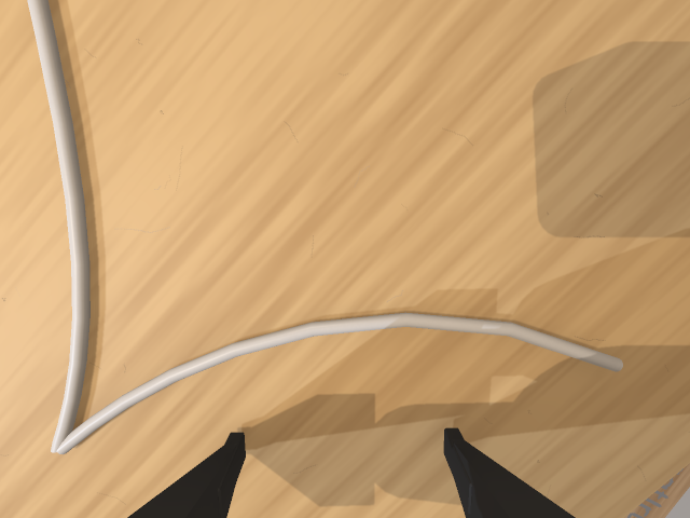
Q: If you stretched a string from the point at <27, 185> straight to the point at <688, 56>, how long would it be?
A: ~7.9 in
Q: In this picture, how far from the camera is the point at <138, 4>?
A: ~3.7 in
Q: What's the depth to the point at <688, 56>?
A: ~3.9 in
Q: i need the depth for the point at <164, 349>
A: ~4.4 in
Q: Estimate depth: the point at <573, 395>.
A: ~4.6 in
